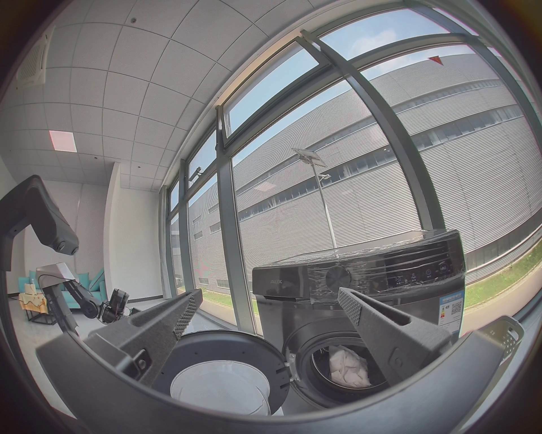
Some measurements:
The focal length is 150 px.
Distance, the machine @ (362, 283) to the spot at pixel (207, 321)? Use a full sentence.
The real-world distance between the machine @ (362, 283) and the spot at pixel (207, 321) is approximately 2.30 m.
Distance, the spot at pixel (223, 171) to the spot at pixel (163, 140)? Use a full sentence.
The real-world distance between the spot at pixel (223, 171) and the spot at pixel (163, 140) is approximately 1.73 m.
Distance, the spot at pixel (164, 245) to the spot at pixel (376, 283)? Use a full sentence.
The real-world distance between the spot at pixel (164, 245) and the spot at pixel (376, 283) is approximately 4.08 m.
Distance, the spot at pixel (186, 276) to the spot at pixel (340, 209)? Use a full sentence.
The real-world distance between the spot at pixel (186, 276) and the spot at pixel (340, 209) is approximately 2.53 m.
